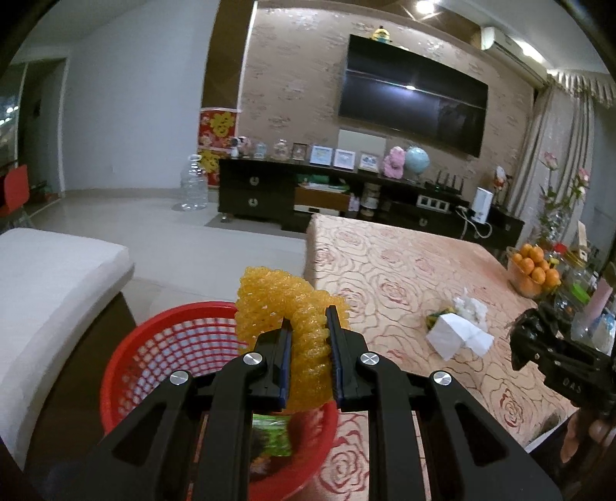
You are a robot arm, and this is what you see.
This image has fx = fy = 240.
the spot at (x=143, y=347) distance to camera: 185 millimeters
the spot at (x=345, y=404) range from camera: 64 millimeters
the spot at (x=312, y=404) → the spot at (x=143, y=347) length: 194 millimeters
sensor-to-spot at (x=485, y=376) distance: 255 millimeters
depth reading for the spot at (x=312, y=404): 90 millimeters
the spot at (x=414, y=236) z distance from camera: 694 millimeters
depth of the spot at (x=427, y=317): 352 millimeters
the spot at (x=485, y=376)–the spot at (x=414, y=236) distance: 506 millimeters
